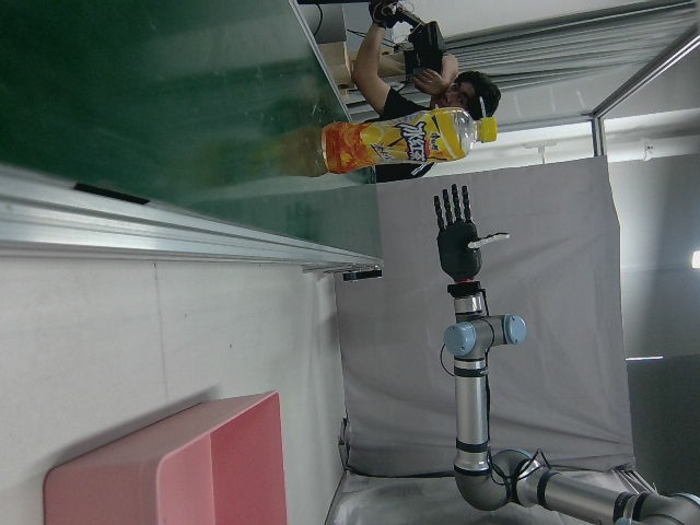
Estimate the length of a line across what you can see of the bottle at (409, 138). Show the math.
Physical size ≈ 5.6 cm
Edges: (407, 116), (412, 162)
Apparent size = sqrt((412 - 407)^2 + (162 - 116)^2) = 46 px
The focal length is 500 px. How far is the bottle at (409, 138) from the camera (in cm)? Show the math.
Depth = focal length * physical size / apparent size = 500 * 5.6 / 46 = 60.9 cm
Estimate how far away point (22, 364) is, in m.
0.390
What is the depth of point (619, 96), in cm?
141.9
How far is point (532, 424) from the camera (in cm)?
165.6
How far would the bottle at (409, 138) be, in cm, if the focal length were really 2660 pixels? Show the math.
Depth = focal length * physical size / apparent size = 2660 * 5.6 / 46 = 323.8 cm
